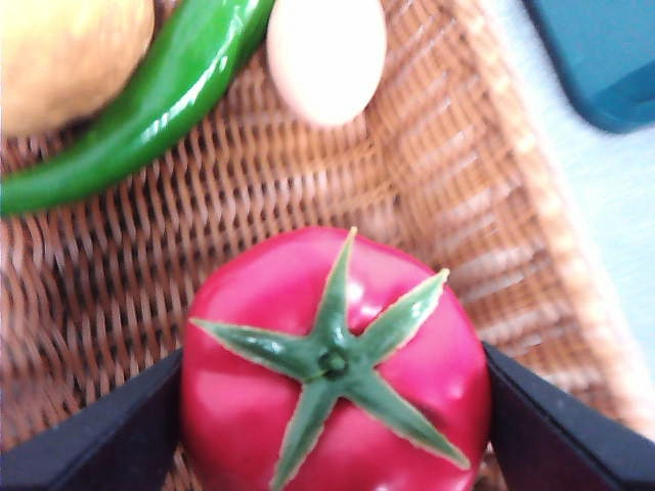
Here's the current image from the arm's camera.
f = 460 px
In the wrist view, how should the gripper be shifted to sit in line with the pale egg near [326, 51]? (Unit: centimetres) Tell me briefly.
Go 0.4cm left and 7.8cm up.
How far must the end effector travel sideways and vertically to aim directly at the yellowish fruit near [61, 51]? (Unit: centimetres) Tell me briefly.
Roughly 7.7cm left and 7.6cm up.
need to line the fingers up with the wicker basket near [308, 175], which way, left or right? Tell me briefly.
Hmm, left.
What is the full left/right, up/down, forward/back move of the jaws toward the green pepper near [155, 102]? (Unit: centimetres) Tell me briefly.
6.4cm left, 6.1cm up and 6.5cm forward in the hand's frame.
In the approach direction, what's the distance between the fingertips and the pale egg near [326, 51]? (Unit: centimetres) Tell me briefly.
The pale egg near [326, 51]: 7.0cm.
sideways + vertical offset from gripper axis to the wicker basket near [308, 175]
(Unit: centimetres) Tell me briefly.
Go 1.2cm left and 3.2cm up.
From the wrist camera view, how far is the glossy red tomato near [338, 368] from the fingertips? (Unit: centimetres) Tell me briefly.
It's 2.1cm.
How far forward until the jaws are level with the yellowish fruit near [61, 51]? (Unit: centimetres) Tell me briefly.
3.6cm ahead.
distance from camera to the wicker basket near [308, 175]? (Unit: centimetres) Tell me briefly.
Roughly 18.9cm from the viewpoint.
